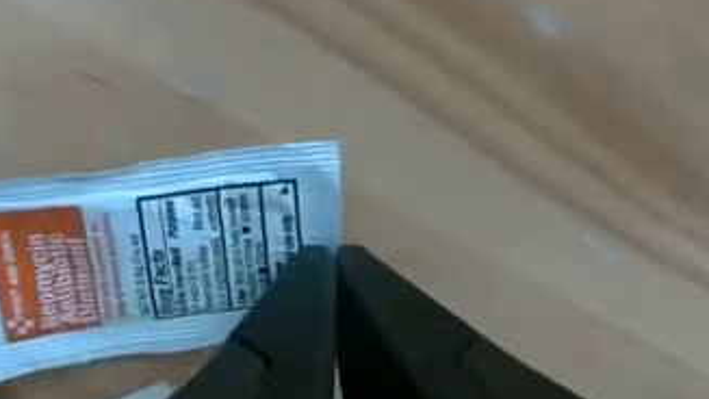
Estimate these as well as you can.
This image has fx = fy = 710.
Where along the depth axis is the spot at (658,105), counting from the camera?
0.103 m from the camera.
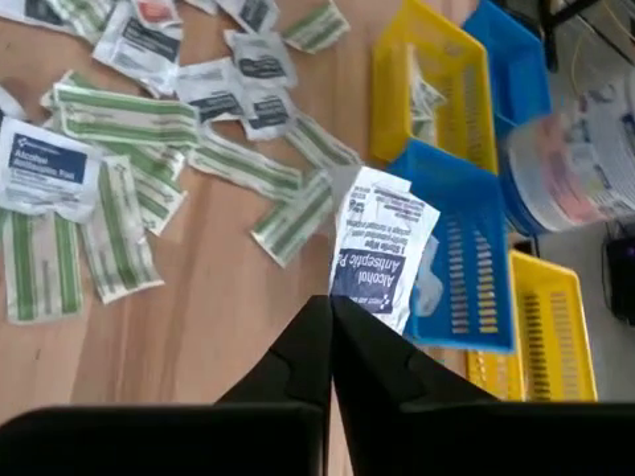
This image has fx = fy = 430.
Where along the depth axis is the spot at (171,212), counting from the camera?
0.262 m from the camera.
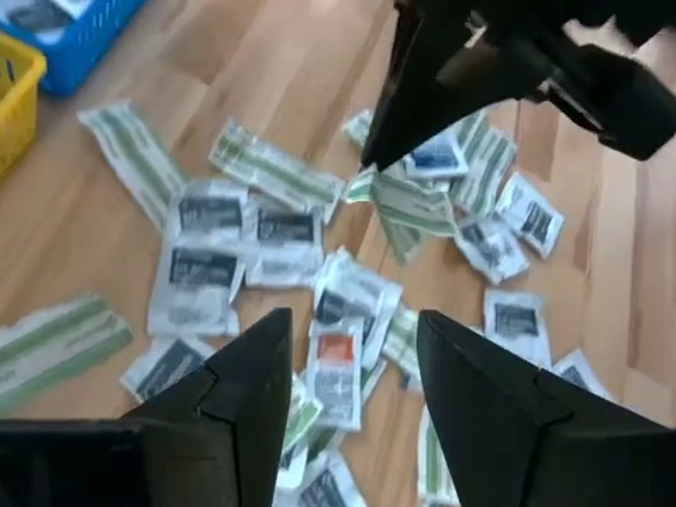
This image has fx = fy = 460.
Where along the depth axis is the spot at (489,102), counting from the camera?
0.197 m from the camera.
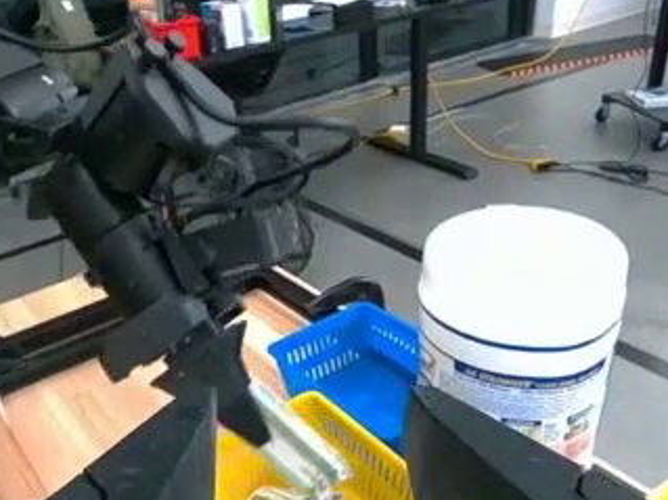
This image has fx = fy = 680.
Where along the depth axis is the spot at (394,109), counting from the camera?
4.018 m from the camera.
